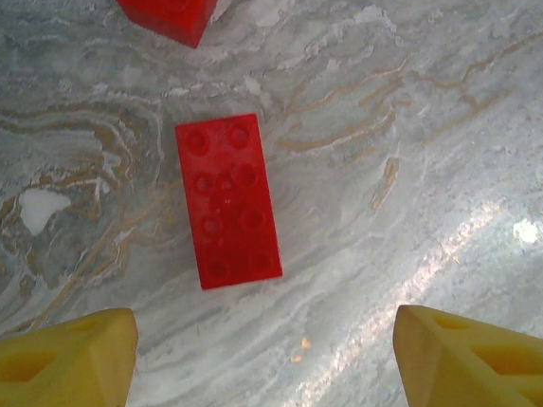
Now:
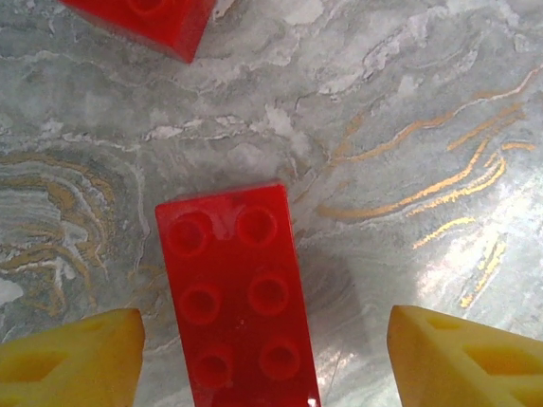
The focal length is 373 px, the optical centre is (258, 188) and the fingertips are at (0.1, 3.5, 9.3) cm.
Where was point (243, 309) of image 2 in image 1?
[230, 189]
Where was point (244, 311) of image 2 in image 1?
[231, 191]
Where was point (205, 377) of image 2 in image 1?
[204, 233]
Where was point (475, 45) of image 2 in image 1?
[372, 41]
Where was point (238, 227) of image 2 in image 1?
[227, 139]
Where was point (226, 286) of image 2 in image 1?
[219, 175]
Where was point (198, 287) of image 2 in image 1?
[202, 175]
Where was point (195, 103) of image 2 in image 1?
[198, 73]
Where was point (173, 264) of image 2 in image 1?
[186, 162]
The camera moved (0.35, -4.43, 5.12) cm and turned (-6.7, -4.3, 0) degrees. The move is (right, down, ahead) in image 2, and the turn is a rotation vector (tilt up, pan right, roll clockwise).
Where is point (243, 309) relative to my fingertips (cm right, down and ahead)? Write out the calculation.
In image 1: (230, 189)
Lens distortion: small
Corrected for the turn = (230, 189) rotated by (6.7, 4.3, 0) degrees = (258, 145)
Parallax in y = 145 - 309 = -164 px
Pixels from centre = 145 - 188 = -43 px
Depth = (focal length * move down - pixels from centre * move ahead) / parallax = (373 * (-4.43) - (-43) * 5.12) / (-164) = (-1652.39 - (-220.16)) / (-164) = -1432.23 / (-164) = 8.7 cm
Right of the camera = (x - centre x) * depth / focal length = (243 - 258) * 8.7 / 373 = -0.3 cm
Down from the camera = (y - centre y) * depth / focal length = (309 - 188) * 8.7 / 373 = 2.8 cm
Offset = (right, down, depth) - fingertips = (-0.3, 2.8, 8.7) - (0.1, 3.5, 9.3) = (-0.4, -0.7, -0.6) cm
Between the fingers? yes
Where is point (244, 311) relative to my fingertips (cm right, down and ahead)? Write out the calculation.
In image 1: (231, 191)
Lens distortion: small
Corrected for the turn = (231, 191) rotated by (6.7, 4.3, 0) degrees = (259, 147)
Parallax in y = 147 - 311 = -164 px
Pixels from centre = 147 - 188 = -41 px
Depth = (focal length * move down - pixels from centre * move ahead) / parallax = (373 * (-4.43) - (-41) * 5.12) / (-164) = (-1652.39 - (-209.92)) / (-164) = -1442.47 / (-164) = 8.8 cm
Right of the camera = (x - centre x) * depth / focal length = (244 - 258) * 8.8 / 373 = -0.3 cm
Down from the camera = (y - centre y) * depth / focal length = (311 - 188) * 8.8 / 373 = 2.9 cm
Offset = (right, down, depth) - fingertips = (-0.3, 2.9, 8.8) - (0.1, 3.5, 9.3) = (-0.4, -0.6, -0.5) cm
Between the fingers? yes
